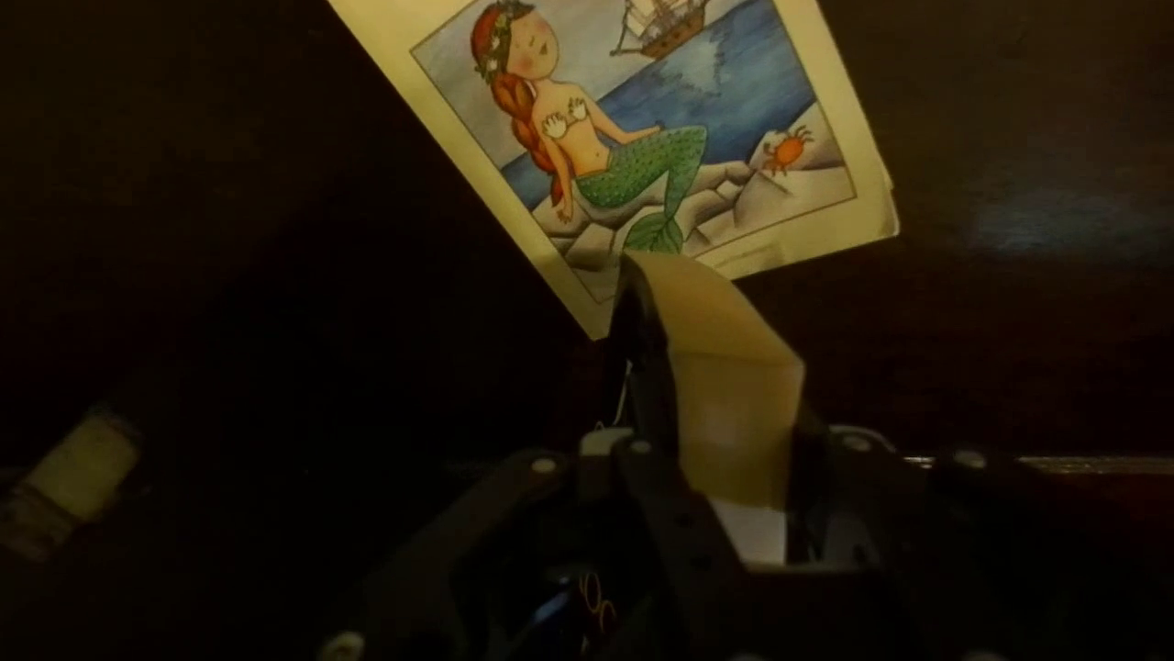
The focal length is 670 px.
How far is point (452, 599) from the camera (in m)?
0.090
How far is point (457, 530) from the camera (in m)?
0.103
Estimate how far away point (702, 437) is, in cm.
14.5
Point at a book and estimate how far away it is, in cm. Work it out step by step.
Pixel: (646, 125)
Edge pixels: (461, 170), (833, 41)
Apparent size = sqrt((833 - 461)^2 + (170 - 41)^2) = 394 px
Real size ≈ 13.1 cm
Depth = focal length * real size / apparent size = 670 * 13.1 / 394 = 22.3 cm
